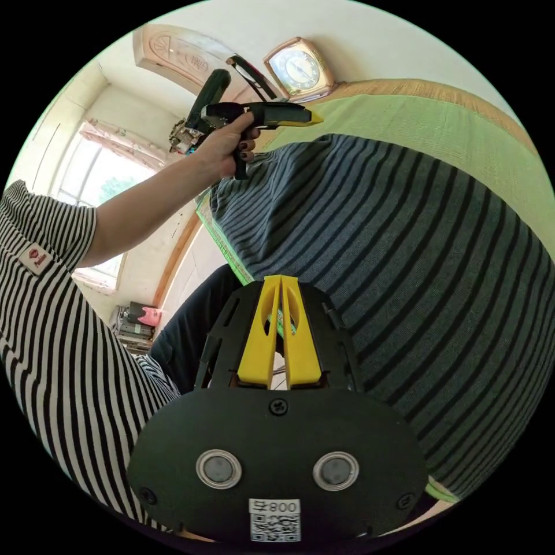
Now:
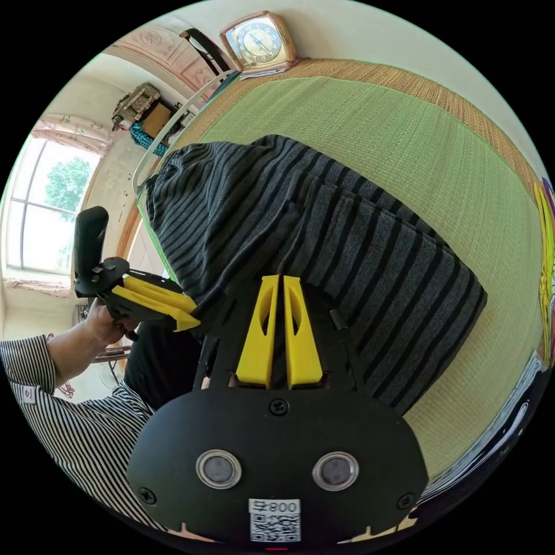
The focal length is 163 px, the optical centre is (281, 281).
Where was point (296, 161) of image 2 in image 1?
[351, 149]
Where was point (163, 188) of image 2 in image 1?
[228, 185]
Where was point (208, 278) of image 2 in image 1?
[268, 247]
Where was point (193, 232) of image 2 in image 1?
[256, 215]
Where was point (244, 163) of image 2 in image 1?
[308, 154]
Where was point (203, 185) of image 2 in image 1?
[268, 179]
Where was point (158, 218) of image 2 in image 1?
[221, 209]
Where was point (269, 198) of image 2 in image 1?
[332, 177]
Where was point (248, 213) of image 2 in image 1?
[313, 191]
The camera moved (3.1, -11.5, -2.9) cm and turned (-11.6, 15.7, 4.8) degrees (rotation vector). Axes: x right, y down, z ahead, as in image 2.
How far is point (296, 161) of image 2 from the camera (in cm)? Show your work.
In image 1: (351, 149)
Lens distortion: too large to triangulate
Estimated depth ≈ 24.3 cm
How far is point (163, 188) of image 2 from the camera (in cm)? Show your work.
In image 1: (228, 185)
Lens distortion: too large to triangulate
Estimated depth ≈ 38.0 cm
